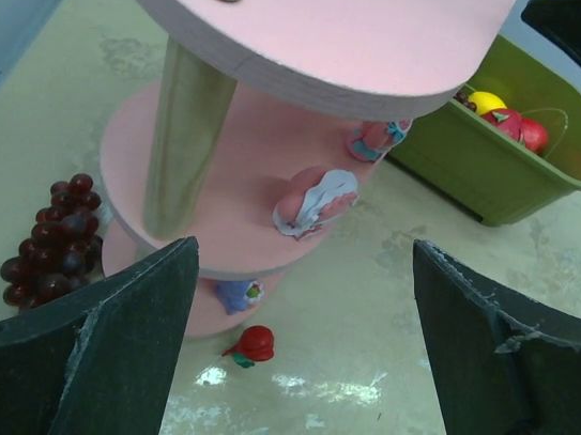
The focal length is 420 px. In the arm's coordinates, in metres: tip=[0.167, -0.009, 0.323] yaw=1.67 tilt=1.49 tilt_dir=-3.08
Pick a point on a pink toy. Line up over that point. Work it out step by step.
Pink toy: pixel (321, 193)
Going straight down, the gripper lands at: (185, 399)
Error right in the picture ~ 0.034 m
Error up in the picture ~ 0.077 m
Picture right, in the arm's axes = (cos(yaw), sin(yaw)) = (cos(1.67), sin(1.67)) = (-0.099, 0.995)
Picture up, in the arm's axes = (-sin(yaw), cos(yaw)) = (-0.995, -0.099)
Move = error right * picture right + error up * picture up = 0.034 * (-0.099, 0.995) + 0.077 * (-0.995, -0.099) = (-0.080, 0.026) m
Goal = tip + move = (0.167, -0.009) + (-0.080, 0.026) = (0.087, 0.017) m
Distance to move = sqrt((-0.080)**2 + 0.026**2) = 0.084 m
Lined up already (within 0.02 m)? 0.084 >= 0.02, so no
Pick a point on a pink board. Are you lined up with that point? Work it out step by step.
Pink board: pixel (364, 20)
Going straight down, the gripper lands at: (185, 399)
Error right in the picture ~ 0.008 m
Error up in the picture ~ 0.085 m
Picture right, in the arm's axes = (cos(yaw), sin(yaw)) = (cos(1.67), sin(1.67)) = (-0.099, 0.995)
Picture up, in the arm's axes = (-sin(yaw), cos(yaw)) = (-0.995, -0.099)
Move = error right * picture right + error up * picture up = 0.008 * (-0.099, 0.995) + 0.085 * (-0.995, -0.099) = (-0.085, 0.000) m
Goal = tip + move = (0.167, -0.009) + (-0.085, 0.000) = (0.082, -0.009) m
Distance to move = sqrt((-0.085)**2 + 0.000**2) = 0.085 m
Lined up (within 0.02 m)? 0.085 >= 0.02, so no
